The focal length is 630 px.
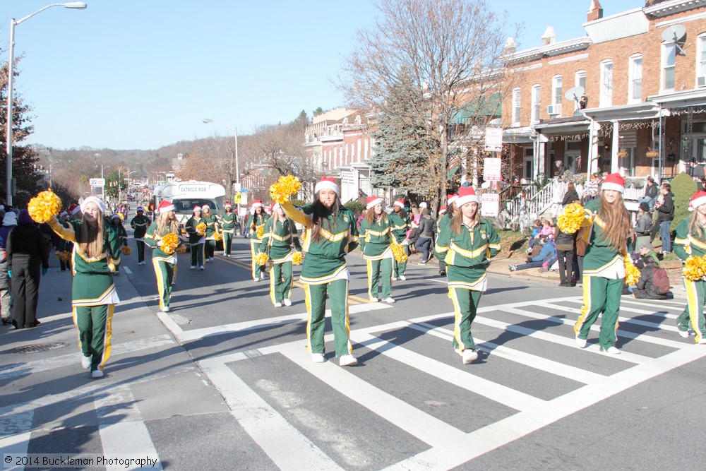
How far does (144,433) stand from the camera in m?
5.15

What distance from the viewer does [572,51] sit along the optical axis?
27516 mm

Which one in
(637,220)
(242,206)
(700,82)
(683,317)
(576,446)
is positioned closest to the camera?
(576,446)

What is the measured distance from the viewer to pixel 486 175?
17797 millimetres

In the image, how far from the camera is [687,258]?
7.85m

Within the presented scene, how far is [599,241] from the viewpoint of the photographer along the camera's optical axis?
7328mm

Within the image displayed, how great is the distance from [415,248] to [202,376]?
14977 millimetres

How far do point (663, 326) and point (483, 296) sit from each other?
12.3 feet

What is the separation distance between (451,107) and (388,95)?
2.39 metres

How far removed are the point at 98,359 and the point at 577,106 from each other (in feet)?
80.6

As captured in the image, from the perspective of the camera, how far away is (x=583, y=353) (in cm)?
750

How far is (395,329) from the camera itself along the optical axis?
908cm

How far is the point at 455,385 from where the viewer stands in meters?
6.33

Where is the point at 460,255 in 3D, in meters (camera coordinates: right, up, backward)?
(1.21, -0.22, -7.04)

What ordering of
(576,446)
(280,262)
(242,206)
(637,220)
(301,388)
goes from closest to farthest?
(576,446), (301,388), (280,262), (637,220), (242,206)

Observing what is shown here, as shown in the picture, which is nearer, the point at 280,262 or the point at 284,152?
the point at 280,262

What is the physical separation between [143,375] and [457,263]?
12.1ft

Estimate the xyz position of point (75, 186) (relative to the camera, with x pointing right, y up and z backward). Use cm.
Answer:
(-3096, 551, -6981)

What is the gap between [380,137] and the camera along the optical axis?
26.5 metres

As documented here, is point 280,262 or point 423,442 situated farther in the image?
point 280,262

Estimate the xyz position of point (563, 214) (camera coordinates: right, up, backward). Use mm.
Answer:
(2485, 250, -7387)

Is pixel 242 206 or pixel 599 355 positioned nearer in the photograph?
pixel 599 355

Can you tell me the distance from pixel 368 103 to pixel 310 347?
56.2ft
